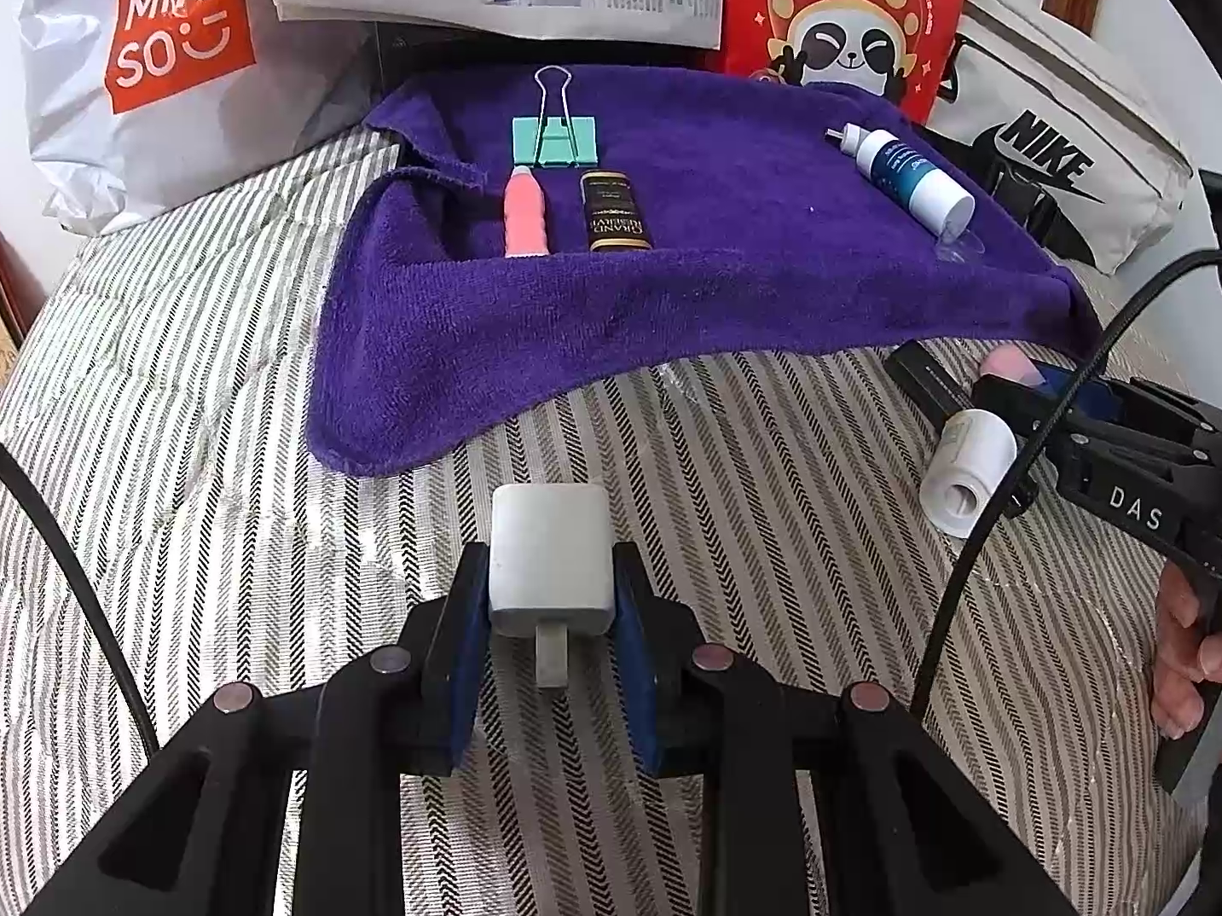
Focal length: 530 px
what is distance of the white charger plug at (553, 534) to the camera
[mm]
107 mm
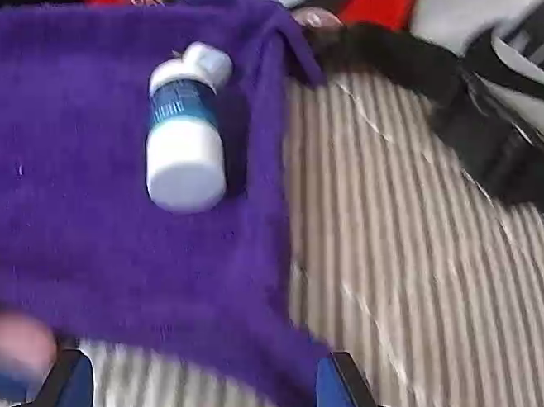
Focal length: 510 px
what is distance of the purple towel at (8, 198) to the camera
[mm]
256 mm
